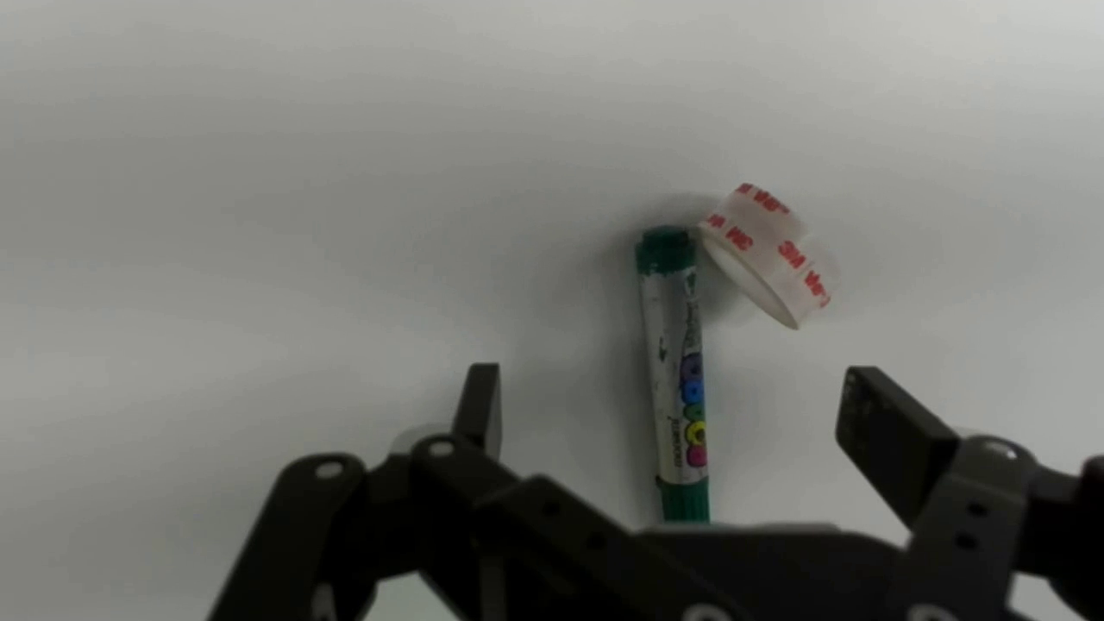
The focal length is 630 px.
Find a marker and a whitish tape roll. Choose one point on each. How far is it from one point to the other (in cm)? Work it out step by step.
Marker: at (665, 261), depth ≈ 19.3 cm
Whitish tape roll: at (761, 244), depth ≈ 17.4 cm
Gap across the image ≈ 2.3 cm
Depth gap = 19.3 − 17.4 = 1.9 cm
Straight-line distance = √(gap across the image² + depth gap²) = √(2.3² + 1.9²) = 3.0 cm
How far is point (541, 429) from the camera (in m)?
0.223
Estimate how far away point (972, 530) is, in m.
0.088
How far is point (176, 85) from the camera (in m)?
0.181
